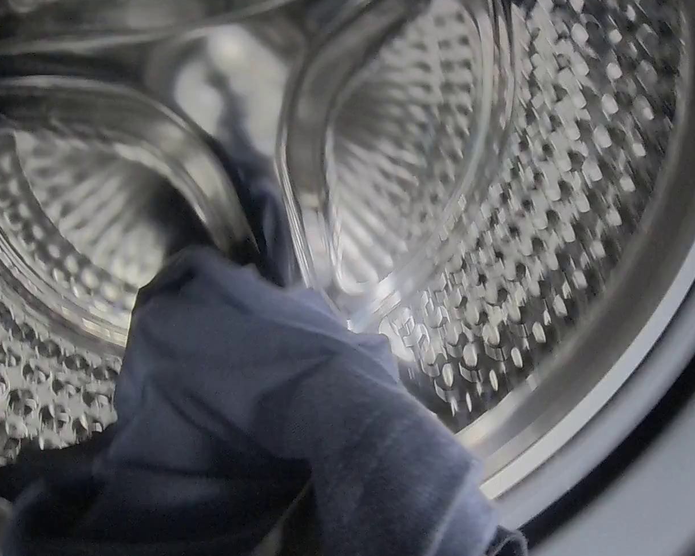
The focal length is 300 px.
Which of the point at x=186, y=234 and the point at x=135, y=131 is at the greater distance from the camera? the point at x=186, y=234
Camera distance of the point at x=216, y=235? around 22.4 centimetres
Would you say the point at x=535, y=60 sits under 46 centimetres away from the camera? yes
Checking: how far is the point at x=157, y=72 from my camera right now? around 15.6 centimetres
